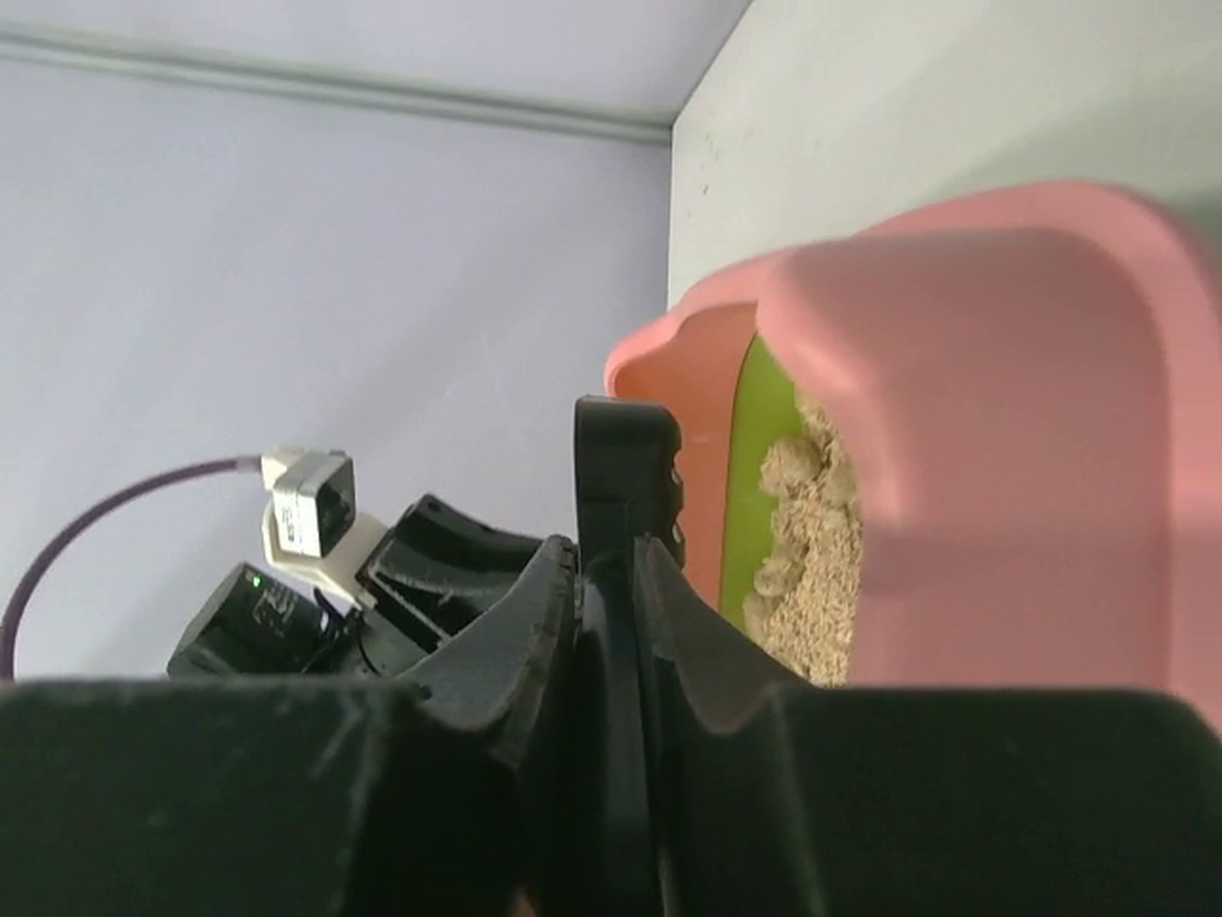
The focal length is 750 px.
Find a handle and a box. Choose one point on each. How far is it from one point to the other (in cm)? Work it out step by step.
Handle: at (627, 459), depth: about 18.2 cm
Box: at (1032, 383), depth: about 16.0 cm
Offset across the image: about 8.9 cm
Depth offset = 18.2 - 16.0 = 2.2 cm
Total distance = sqrt(offset across the image^2 + depth offset^2) = sqrt(8.9^2 + 2.2^2) = 9.2 cm
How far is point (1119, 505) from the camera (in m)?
0.156
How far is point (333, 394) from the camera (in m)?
0.814
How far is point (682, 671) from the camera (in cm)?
8.1
